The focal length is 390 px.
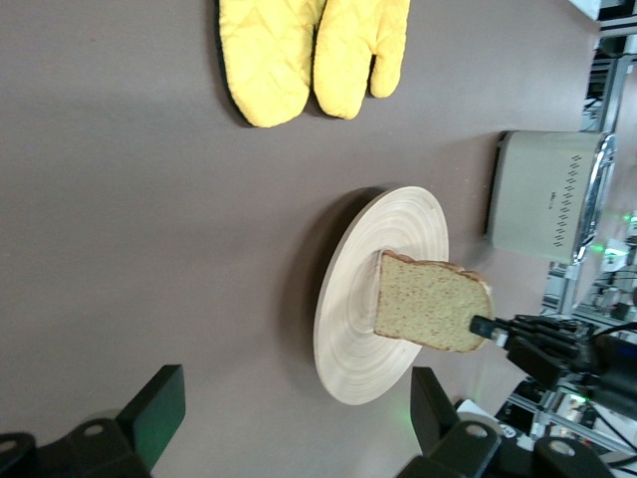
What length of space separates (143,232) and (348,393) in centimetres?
33.1

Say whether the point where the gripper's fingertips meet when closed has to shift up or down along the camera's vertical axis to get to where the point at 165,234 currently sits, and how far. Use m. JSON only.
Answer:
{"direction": "up", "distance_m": 0.069}

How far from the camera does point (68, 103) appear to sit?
0.808ft

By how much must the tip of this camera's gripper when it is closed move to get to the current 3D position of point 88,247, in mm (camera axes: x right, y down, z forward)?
(-156, -59, 109)

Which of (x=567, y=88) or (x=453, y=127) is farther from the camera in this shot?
(x=567, y=88)

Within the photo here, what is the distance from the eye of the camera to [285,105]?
1.149 ft

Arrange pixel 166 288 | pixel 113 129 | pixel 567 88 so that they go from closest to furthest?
pixel 113 129, pixel 166 288, pixel 567 88

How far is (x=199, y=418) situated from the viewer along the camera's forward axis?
1.244ft

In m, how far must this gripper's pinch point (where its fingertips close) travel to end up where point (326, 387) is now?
0.306

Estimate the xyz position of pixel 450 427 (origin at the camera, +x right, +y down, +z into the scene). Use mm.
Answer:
(38, 54, 112)

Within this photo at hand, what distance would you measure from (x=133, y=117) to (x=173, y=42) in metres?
0.064

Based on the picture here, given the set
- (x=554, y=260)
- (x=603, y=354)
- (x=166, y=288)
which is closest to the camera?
(x=166, y=288)

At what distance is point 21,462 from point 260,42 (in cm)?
31.6

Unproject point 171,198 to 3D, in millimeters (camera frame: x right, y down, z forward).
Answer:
(-121, -36, 311)

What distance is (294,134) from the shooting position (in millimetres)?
389

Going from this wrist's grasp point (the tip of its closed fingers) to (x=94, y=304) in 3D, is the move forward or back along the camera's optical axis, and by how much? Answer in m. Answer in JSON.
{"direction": "forward", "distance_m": 0.120}

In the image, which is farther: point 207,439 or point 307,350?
point 307,350

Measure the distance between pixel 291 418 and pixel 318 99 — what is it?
38.3 centimetres

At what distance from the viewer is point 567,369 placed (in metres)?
0.406

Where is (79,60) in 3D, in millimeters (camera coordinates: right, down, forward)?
(-156, -118, 246)

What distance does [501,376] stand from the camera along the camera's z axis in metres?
1.218

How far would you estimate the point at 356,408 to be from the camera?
60.0 centimetres

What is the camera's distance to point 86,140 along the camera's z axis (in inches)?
10.16

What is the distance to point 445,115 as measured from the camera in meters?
0.601

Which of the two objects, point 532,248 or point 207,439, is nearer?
point 207,439

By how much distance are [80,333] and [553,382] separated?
453mm

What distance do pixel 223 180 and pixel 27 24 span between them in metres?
0.162
